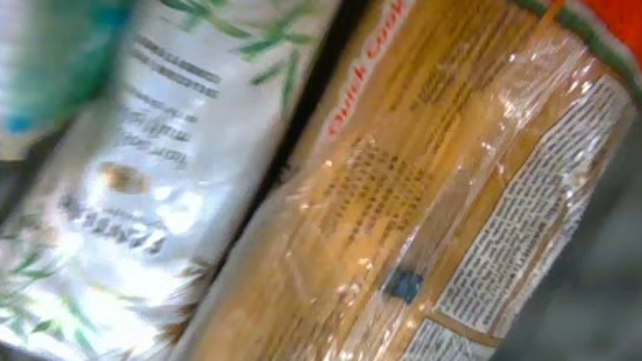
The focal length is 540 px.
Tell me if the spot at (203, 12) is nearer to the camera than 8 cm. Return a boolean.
false
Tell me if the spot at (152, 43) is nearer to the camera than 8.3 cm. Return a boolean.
false
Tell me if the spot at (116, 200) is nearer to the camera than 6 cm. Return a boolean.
false
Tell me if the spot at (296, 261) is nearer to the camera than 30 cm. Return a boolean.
true
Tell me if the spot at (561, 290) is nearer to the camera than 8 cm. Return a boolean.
false
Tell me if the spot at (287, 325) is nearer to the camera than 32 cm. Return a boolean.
true
